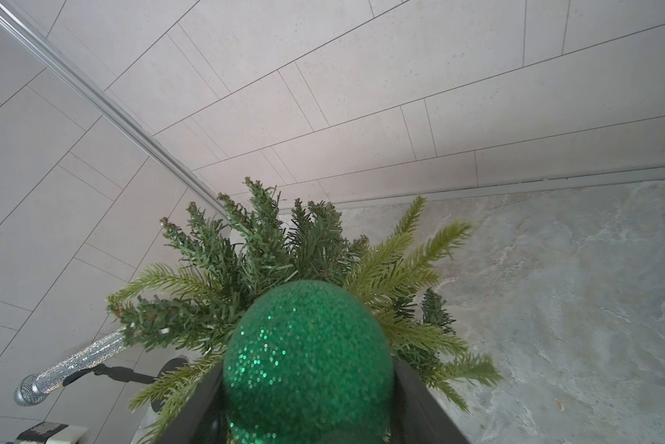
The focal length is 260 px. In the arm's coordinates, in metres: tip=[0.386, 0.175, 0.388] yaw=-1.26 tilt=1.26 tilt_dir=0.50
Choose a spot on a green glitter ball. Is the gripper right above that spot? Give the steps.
Green glitter ball: at (307, 368)
Going straight down, the gripper lands at: (309, 373)
Gap right in the picture ~ 0.015 m
Gap up in the picture ~ -0.007 m
Picture right, in the arm's axes = (cos(yaw), sin(yaw)) = (cos(-1.26), sin(-1.26)) = (0.306, -0.952)
Picture up, in the arm's axes = (-sin(yaw), cos(yaw)) = (0.952, 0.306)
Move = gap right * picture right + gap up * picture up = 0.015 * (0.306, -0.952) + (-0.007) * (0.952, 0.306) = (-0.002, -0.016) m
New position = tip + move = (0.386, 0.175) + (-0.002, -0.016) = (0.384, 0.159) m
Length of the move = sqrt((-0.002)**2 + (-0.016)**2) = 0.016 m
Lined up (within 0.02 m)? 0.016 < 0.02, so yes
